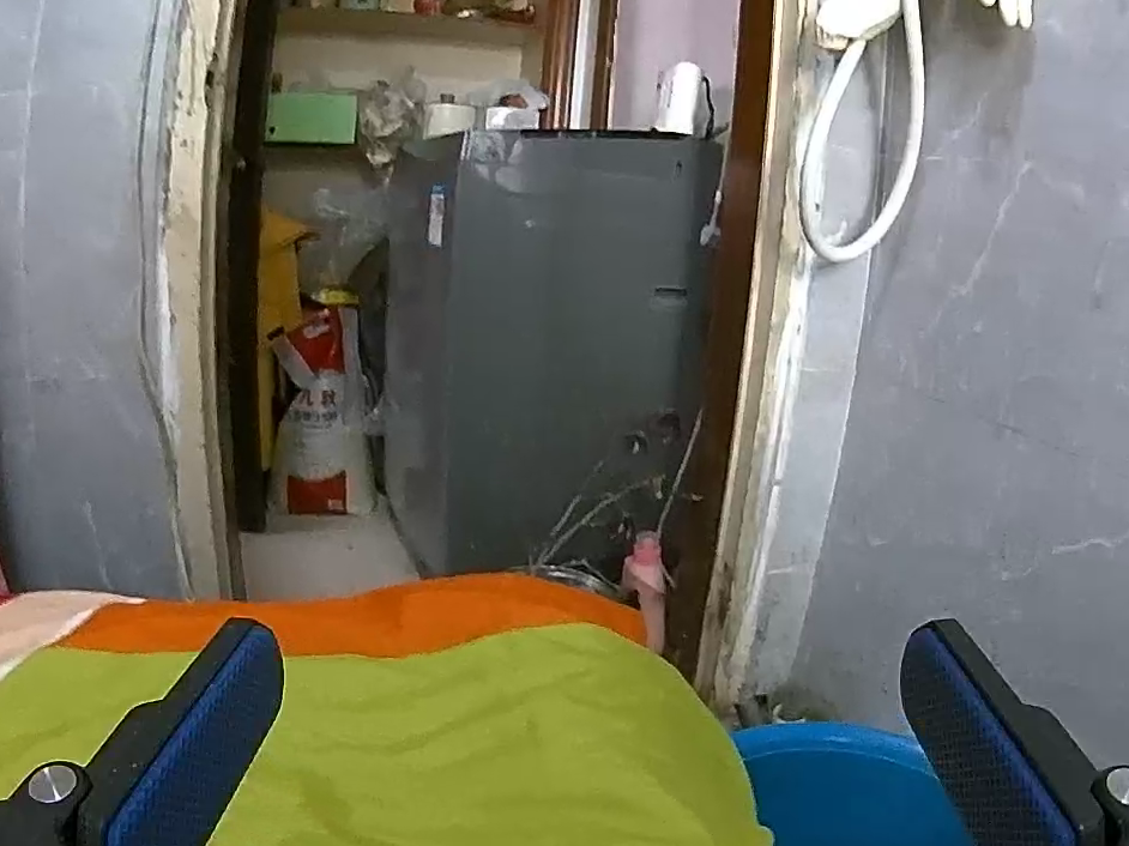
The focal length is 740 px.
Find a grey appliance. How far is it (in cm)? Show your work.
Pixel: (550, 264)
Opposite edges: (545, 544), (558, 133)
Apparent span = sqrt((558 - 545)^2 + (544 - 133)^2) = 411 px
True span: about 69.3 cm
Distance from the camera = focal length * true span / apparent span = 740 * 69.3 / 411 = 124.8 cm
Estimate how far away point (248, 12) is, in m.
1.254
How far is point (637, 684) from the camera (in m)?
0.341
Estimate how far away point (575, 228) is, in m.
1.172
